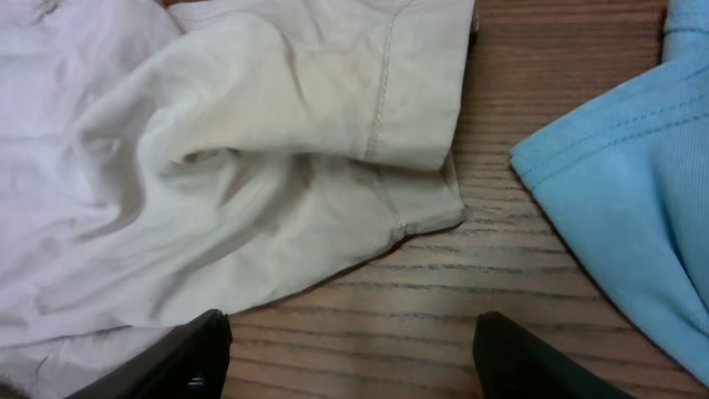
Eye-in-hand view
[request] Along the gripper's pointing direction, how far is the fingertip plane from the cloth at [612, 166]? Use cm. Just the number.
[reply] 6.0
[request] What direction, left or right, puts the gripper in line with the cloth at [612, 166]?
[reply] right
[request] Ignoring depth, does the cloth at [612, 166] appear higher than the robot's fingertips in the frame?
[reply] yes
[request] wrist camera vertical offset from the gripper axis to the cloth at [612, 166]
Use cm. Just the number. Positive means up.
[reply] 2.5
